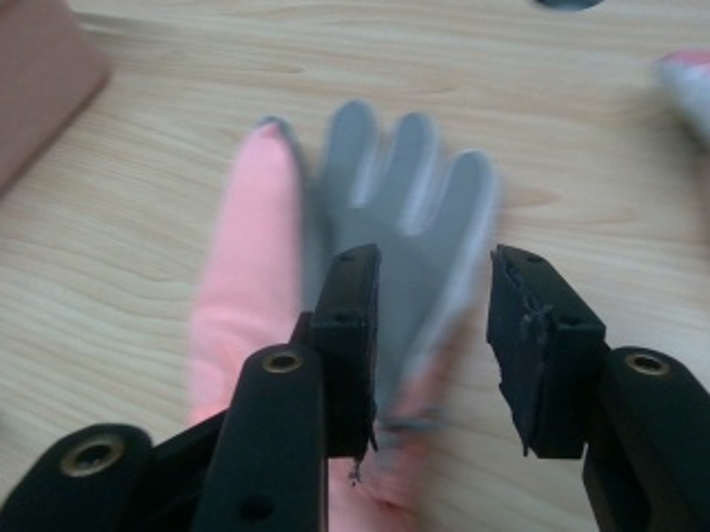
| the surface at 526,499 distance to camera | 16 cm |
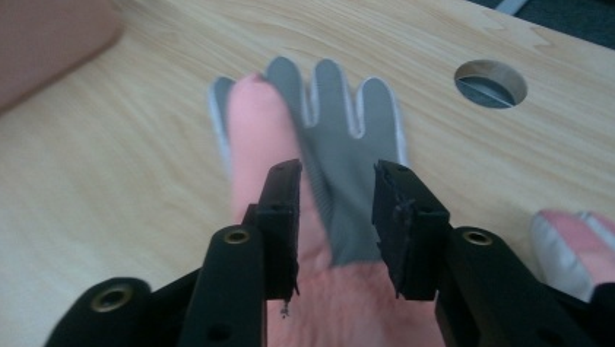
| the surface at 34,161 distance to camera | 22 cm |
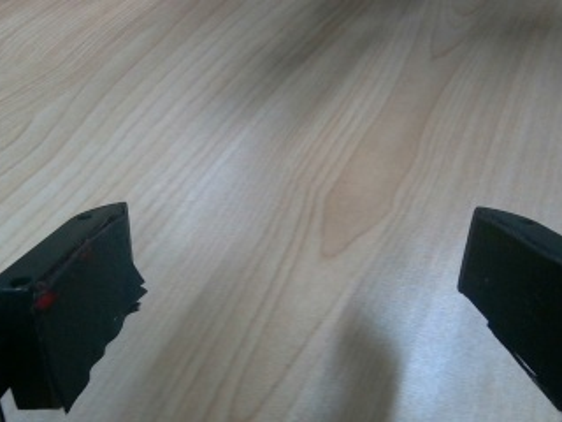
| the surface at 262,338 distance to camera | 11 cm |
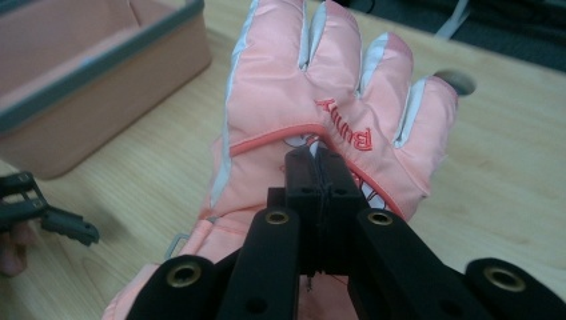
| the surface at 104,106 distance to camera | 29 cm |
